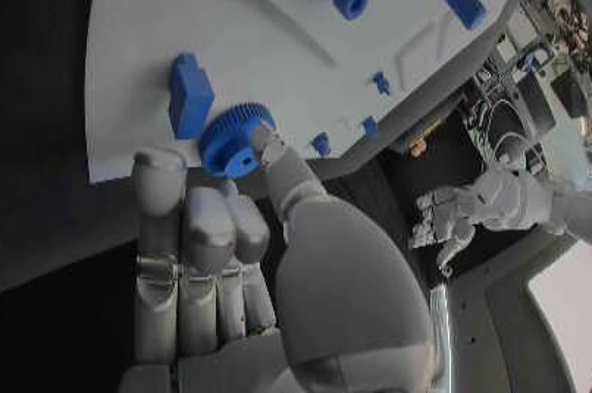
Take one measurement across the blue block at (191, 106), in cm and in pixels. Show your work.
True size ≈ 3.2 cm
Edges: (189, 53), (193, 139)
Apparent size = √((193 - 189)² + (139 - 53)²) = 86 px
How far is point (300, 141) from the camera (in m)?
0.220
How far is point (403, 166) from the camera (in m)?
2.447
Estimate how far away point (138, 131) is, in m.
0.090
